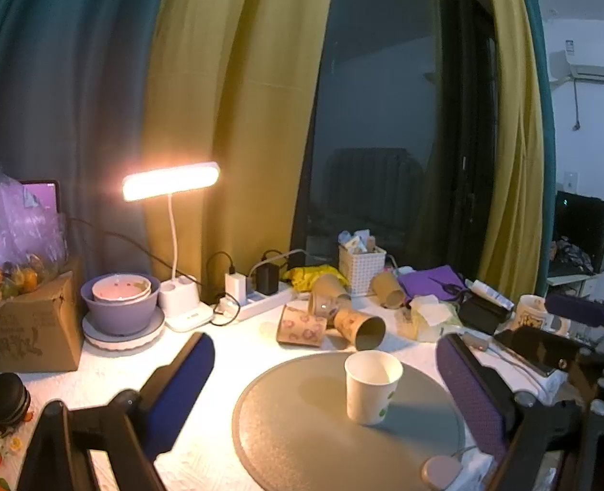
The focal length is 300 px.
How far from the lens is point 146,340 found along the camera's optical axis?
1.470ft

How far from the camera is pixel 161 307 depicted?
1.787 feet

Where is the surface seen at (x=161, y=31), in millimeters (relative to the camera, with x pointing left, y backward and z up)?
(268, -391, 396)

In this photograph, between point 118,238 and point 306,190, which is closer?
point 118,238

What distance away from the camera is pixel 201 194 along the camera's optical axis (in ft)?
1.813

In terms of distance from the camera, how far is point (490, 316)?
56.9cm

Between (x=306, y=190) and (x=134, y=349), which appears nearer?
(x=134, y=349)

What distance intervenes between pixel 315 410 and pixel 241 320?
0.293 metres

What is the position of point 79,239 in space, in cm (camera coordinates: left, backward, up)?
(47.1, -49.0, 1.8)

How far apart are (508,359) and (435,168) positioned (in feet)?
3.339

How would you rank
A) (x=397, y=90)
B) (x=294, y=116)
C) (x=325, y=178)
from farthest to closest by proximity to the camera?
(x=397, y=90) > (x=325, y=178) > (x=294, y=116)

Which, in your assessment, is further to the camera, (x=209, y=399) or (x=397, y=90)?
(x=397, y=90)

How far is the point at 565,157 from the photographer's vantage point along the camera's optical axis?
134.3 cm

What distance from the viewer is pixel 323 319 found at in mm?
515

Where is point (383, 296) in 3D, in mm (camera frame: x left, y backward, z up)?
(-197, -681, -122)

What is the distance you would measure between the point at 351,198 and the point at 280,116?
1.328ft

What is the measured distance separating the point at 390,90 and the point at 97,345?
3.757 ft

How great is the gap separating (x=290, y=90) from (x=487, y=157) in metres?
0.983

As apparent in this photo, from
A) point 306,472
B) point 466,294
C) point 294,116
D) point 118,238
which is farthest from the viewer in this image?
point 466,294

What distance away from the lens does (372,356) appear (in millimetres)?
360

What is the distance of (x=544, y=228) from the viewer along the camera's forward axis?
3.143ft

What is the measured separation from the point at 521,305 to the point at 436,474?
0.453 m

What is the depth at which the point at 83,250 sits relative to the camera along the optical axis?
50.2 cm
